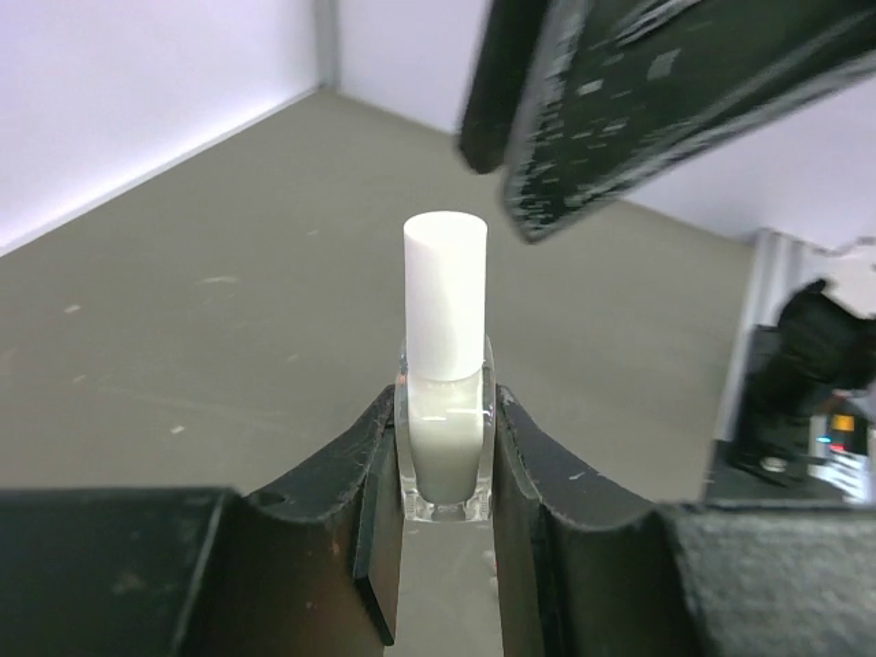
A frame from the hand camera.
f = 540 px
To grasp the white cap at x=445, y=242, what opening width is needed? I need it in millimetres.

approx. 15 mm

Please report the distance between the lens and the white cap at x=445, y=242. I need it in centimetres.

approx. 9.2 cm

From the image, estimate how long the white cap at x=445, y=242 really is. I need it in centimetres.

approx. 3.2 cm

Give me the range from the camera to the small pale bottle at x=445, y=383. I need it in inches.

approx. 4.2 in

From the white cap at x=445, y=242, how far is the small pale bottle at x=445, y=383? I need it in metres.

approx. 0.029 m

